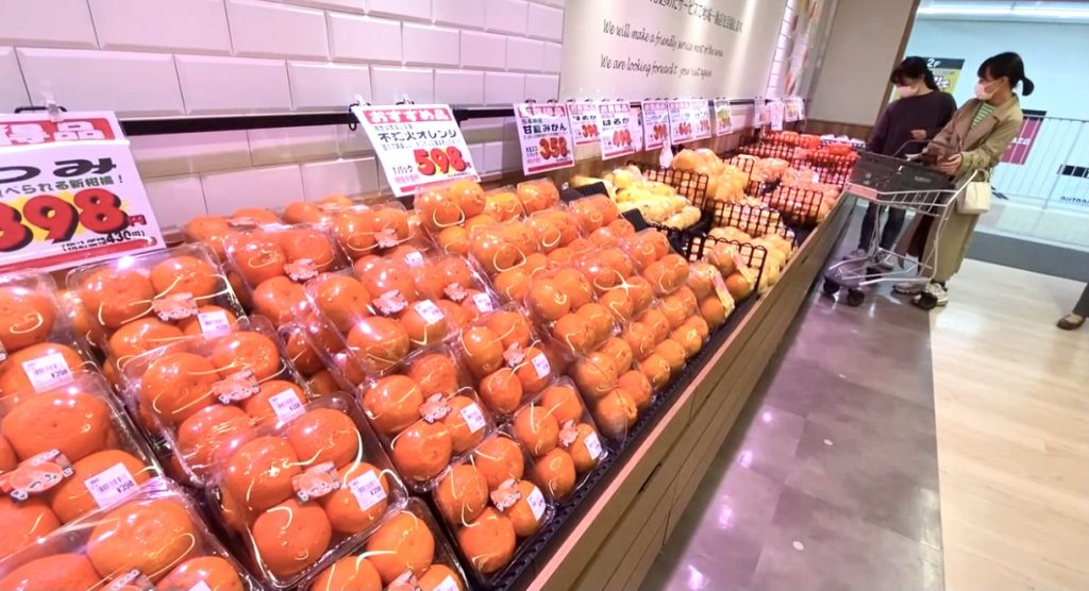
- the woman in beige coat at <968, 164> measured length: 1.46 m
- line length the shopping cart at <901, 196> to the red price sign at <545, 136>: 2.48 m
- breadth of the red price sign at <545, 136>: 0.23 m
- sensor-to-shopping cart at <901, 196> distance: 3.52 m
